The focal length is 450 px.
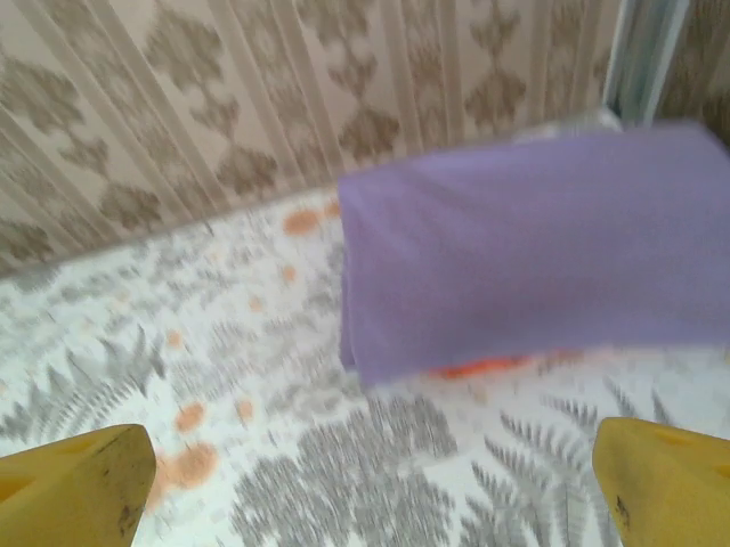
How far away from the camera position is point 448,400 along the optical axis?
309 mm

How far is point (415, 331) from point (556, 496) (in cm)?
12.8

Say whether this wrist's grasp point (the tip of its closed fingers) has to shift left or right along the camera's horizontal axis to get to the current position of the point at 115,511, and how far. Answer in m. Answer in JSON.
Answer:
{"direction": "left", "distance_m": 0.048}

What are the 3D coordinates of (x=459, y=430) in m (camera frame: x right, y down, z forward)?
(0.060, 0.104, 0.295)

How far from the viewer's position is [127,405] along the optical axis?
0.36 metres

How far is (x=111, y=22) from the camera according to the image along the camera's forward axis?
1.202 ft

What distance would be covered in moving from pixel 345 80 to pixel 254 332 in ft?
0.84

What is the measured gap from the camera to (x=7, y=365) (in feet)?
1.38

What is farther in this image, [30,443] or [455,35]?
[455,35]

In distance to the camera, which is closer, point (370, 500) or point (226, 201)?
point (370, 500)

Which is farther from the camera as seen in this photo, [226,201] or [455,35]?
[226,201]

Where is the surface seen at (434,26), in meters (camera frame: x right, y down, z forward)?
(0.061, -0.230, 0.412)

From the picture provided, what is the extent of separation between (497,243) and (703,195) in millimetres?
155

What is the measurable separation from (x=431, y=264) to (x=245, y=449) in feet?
0.62

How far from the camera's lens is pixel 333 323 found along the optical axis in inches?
14.59

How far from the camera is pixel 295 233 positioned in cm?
45.0

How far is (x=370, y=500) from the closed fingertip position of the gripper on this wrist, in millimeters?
215

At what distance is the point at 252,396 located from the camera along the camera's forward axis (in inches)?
13.56

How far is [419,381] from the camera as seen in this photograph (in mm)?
322

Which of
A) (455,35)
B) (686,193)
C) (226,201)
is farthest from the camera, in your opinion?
(226,201)

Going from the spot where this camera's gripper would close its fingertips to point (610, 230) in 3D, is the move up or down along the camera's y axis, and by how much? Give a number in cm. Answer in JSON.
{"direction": "up", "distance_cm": 6.6}

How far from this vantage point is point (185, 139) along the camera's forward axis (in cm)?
45.3

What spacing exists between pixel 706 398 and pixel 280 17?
1.414 feet

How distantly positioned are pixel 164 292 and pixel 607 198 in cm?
40.3

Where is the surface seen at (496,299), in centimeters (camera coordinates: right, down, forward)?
(8.6, 1.8, 30.0)

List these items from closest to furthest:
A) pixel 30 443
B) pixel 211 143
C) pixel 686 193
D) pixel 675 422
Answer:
pixel 675 422 < pixel 686 193 < pixel 30 443 < pixel 211 143

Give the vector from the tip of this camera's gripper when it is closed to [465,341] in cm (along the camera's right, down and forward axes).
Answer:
(6.3, 0.9, 19.8)
